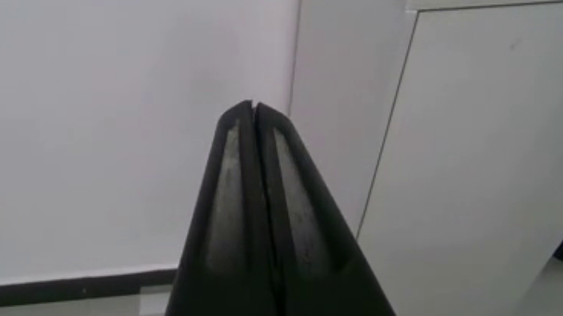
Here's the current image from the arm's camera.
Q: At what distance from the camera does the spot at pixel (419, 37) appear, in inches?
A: About 15.0 inches.
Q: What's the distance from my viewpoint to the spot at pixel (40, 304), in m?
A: I'd say 0.997 metres.
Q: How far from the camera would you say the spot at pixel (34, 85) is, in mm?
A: About 669 millimetres.
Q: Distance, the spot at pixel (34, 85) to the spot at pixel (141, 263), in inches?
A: That's roughly 17.7 inches.
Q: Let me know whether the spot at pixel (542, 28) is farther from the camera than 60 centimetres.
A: No.
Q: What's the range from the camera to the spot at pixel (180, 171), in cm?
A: It's roughly 83.9 centimetres from the lens.
